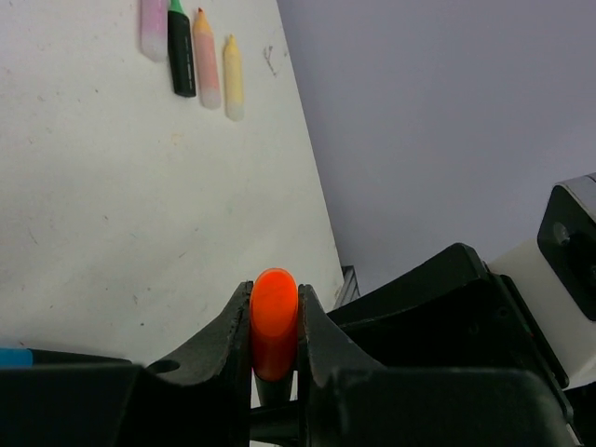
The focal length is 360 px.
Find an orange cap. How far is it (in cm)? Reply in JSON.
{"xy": [274, 297], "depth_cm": 11.6}
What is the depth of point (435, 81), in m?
0.60
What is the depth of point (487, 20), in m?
0.55
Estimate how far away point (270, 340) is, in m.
0.11
